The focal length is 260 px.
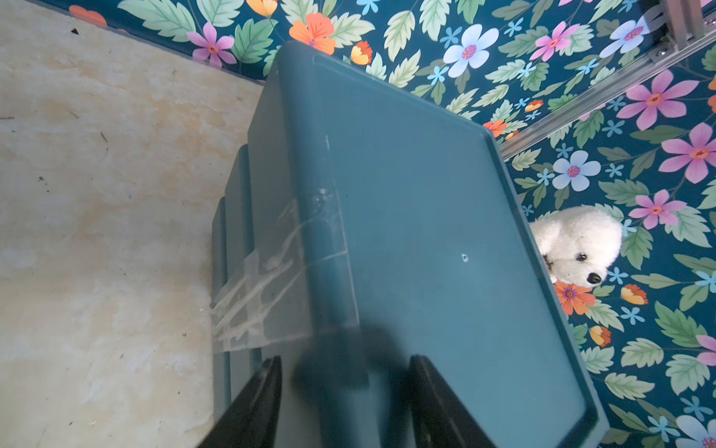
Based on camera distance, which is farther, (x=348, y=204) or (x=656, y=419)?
(x=656, y=419)

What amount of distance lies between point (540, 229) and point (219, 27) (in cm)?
58.6

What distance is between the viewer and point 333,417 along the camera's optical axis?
0.074 m

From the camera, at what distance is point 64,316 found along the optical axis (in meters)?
0.197

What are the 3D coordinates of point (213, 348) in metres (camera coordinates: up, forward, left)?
(-0.108, 0.236, 0.134)

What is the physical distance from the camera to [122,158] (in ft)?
0.844

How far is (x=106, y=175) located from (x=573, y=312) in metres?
0.869

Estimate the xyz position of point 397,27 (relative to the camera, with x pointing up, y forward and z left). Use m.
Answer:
(0.278, 0.394, -0.059)

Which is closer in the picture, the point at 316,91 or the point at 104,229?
the point at 316,91

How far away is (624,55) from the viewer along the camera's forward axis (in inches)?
20.74

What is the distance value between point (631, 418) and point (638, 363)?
105mm

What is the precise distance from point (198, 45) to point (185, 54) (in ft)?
0.072

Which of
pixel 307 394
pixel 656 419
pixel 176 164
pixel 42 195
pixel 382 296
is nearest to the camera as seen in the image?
pixel 307 394

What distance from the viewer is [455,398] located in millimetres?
74

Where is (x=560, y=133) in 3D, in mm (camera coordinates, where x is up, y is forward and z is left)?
(208, 656, -496)

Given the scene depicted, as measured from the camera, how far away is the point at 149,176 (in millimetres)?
266

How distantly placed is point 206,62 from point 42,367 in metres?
0.364

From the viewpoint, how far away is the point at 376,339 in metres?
0.094

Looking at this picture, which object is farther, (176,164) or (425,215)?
(176,164)

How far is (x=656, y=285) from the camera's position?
52.9cm

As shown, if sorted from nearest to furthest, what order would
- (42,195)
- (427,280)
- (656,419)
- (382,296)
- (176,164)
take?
(382,296)
(427,280)
(42,195)
(176,164)
(656,419)

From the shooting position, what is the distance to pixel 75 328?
0.651 ft

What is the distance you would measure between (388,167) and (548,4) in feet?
1.601
